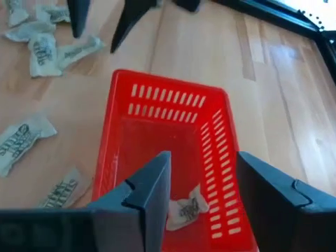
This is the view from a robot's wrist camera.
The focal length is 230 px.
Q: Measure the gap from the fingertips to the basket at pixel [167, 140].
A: about 13.5 centimetres
